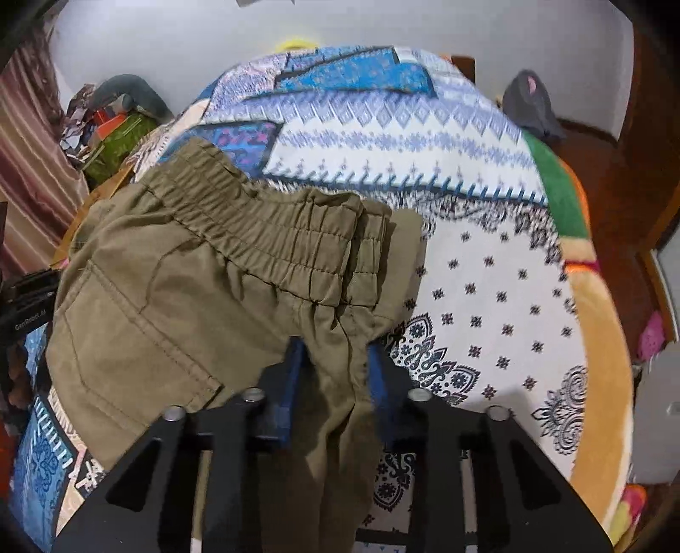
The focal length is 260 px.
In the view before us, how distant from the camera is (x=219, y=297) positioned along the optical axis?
0.437 ft

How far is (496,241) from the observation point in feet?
0.459

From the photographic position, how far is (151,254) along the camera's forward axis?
0.134 m

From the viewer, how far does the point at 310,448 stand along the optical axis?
0.098m

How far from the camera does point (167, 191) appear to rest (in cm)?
14.8

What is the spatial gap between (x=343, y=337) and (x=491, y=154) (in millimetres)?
182

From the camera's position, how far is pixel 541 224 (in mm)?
135

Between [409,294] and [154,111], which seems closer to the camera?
[409,294]

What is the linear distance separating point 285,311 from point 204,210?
0.084 metres

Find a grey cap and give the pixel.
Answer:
(531,106)

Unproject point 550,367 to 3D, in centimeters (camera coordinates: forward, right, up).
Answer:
(9.6, 11.4, -4.4)

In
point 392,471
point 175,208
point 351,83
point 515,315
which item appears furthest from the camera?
point 351,83

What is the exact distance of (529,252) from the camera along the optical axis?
13.0 cm

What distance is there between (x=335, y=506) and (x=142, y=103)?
6.160 ft

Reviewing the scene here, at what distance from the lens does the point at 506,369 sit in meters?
0.105

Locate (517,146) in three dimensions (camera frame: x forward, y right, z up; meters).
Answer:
(0.164, 0.161, 0.119)

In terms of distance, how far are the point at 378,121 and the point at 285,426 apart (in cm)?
22.6
